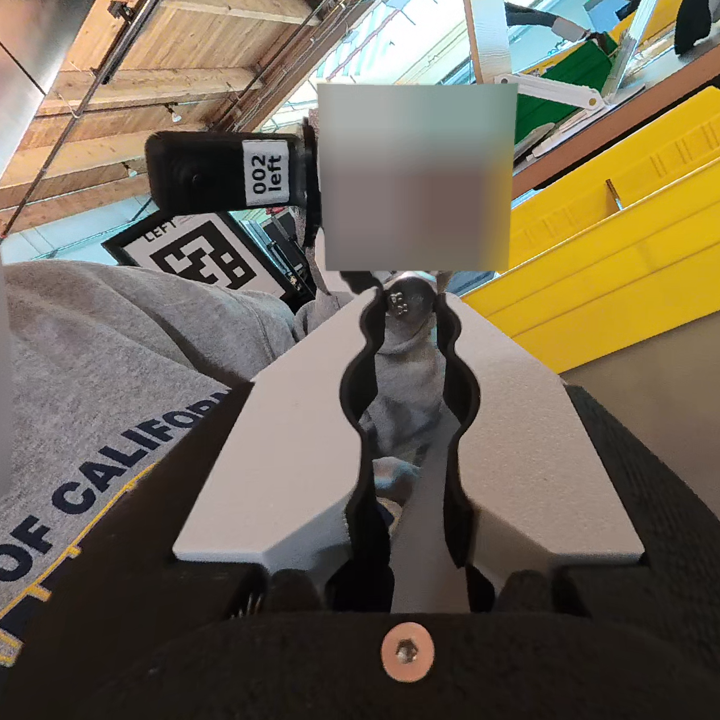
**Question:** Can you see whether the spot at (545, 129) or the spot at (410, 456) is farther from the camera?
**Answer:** The spot at (545, 129).

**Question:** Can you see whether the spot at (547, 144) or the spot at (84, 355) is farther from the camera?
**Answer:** The spot at (547, 144).

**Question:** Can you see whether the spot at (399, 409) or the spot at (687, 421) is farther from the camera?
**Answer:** The spot at (399, 409).

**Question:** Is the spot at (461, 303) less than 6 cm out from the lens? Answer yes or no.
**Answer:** No.

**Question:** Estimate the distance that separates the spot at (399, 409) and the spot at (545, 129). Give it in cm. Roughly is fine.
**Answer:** 63 cm.

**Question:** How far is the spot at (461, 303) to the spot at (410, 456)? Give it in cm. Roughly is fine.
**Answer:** 32 cm.

